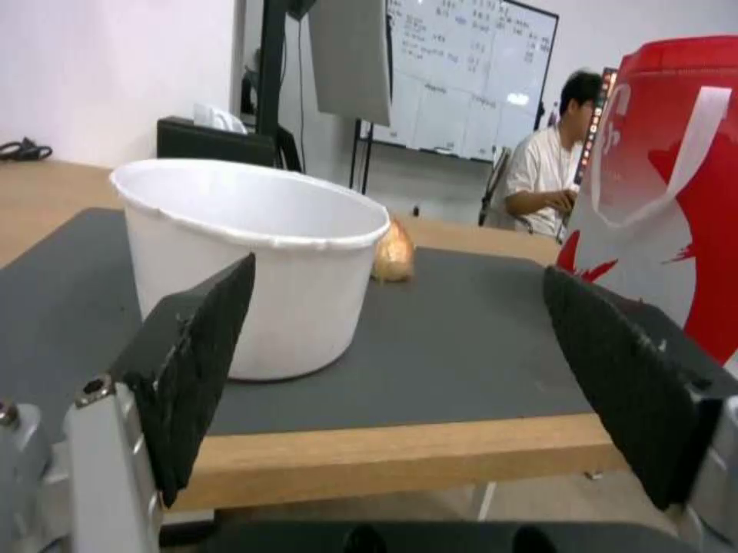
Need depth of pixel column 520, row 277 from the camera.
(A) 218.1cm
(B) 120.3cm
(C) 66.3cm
(C)

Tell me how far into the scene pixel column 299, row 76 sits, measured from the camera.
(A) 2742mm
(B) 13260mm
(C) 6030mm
(A)

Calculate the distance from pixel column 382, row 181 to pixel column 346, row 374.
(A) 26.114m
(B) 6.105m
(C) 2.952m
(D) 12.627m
(C)

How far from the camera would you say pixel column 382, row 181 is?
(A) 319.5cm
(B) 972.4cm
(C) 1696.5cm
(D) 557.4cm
(A)

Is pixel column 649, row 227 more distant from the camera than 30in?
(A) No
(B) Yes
(A)

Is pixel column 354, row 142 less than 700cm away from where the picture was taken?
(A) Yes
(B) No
(A)

